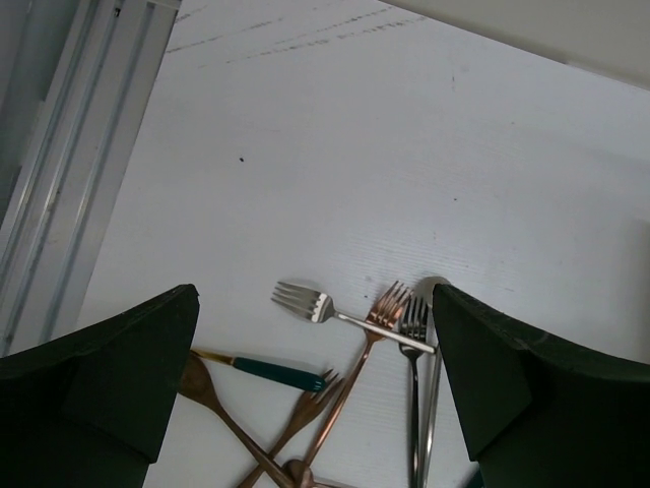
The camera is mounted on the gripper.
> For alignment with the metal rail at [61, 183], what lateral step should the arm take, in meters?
0.243 meters to the left
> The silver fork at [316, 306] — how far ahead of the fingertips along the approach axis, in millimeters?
112 millimeters
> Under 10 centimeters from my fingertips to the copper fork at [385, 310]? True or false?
False
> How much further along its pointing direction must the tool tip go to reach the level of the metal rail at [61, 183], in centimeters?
19.9 centimeters
